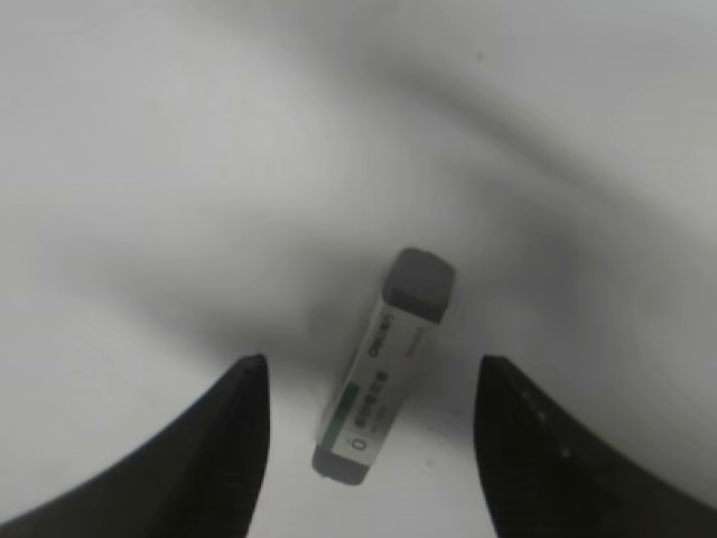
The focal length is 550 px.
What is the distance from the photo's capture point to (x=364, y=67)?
0.129 metres

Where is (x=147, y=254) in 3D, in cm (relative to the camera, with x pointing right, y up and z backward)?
(-5.9, -0.1, -15.0)

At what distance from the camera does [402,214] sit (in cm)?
13.8

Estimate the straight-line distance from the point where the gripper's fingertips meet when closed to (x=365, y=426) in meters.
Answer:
0.037

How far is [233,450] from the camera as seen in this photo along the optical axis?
9.4 cm

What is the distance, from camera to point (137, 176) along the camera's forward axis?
0.471 feet

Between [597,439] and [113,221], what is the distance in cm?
12.6

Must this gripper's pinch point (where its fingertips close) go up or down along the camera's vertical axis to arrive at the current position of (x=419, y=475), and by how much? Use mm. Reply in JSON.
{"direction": "down", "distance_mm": 33}

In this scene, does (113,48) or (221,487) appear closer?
(221,487)

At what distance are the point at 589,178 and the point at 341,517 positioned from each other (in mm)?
121

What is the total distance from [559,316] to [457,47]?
0.234 feet

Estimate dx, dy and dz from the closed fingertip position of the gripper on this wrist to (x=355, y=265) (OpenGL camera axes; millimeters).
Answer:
(-5, 29, -24)

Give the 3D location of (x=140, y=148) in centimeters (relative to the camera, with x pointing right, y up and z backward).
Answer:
(-5.7, 2.6, -14.1)

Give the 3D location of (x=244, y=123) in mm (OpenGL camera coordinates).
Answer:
(-30, 31, -136)

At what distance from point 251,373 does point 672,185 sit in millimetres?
103

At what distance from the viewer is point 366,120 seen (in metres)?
0.133

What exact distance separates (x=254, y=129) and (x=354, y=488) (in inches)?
4.23

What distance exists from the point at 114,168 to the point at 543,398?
0.117 metres

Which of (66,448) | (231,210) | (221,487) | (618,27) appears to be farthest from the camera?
(66,448)

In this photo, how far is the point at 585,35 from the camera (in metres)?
0.122

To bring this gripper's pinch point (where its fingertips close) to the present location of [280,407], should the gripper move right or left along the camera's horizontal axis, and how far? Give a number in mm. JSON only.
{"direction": "left", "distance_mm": 27}

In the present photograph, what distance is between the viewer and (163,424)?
16.8 cm

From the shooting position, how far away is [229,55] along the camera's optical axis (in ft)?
0.433

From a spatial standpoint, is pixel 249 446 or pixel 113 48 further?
pixel 113 48

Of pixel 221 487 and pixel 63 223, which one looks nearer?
pixel 221 487

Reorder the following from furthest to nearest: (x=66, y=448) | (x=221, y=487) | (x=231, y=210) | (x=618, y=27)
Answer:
(x=66, y=448)
(x=231, y=210)
(x=618, y=27)
(x=221, y=487)

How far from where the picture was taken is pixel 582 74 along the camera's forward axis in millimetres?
124
